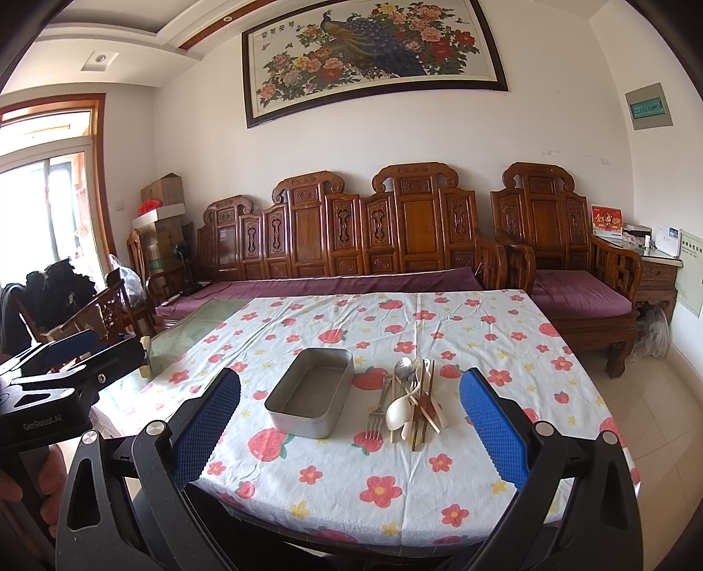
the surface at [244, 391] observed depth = 555 mm
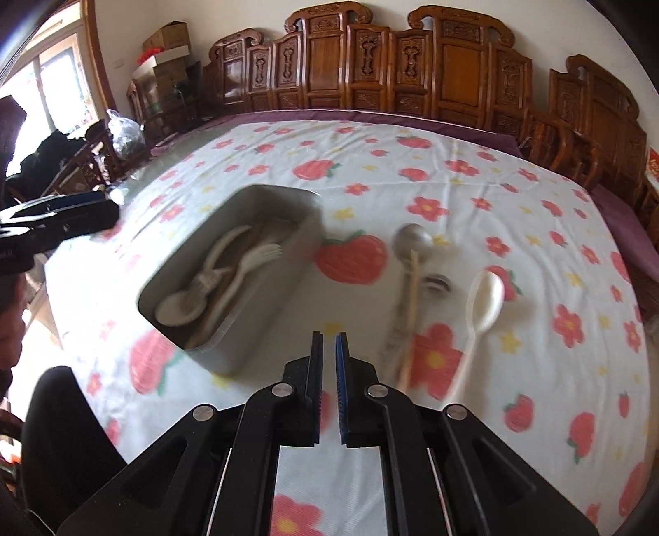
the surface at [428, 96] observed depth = 901 mm
